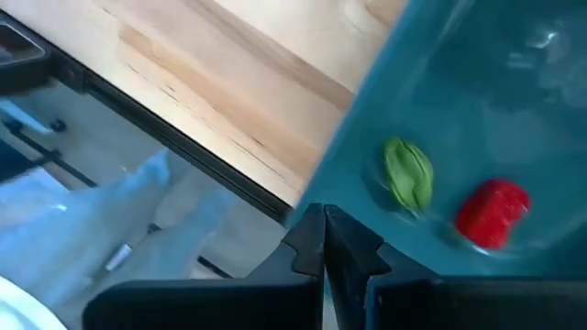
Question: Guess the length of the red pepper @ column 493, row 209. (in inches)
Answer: 1.5 in.

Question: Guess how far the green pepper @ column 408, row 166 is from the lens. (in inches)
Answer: 6.4 in.

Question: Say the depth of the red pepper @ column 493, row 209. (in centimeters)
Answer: 15.4 cm.

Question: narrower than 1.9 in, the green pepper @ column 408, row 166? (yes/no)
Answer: Yes.

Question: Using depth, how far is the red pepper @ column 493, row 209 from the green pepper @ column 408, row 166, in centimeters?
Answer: 4.8 cm.

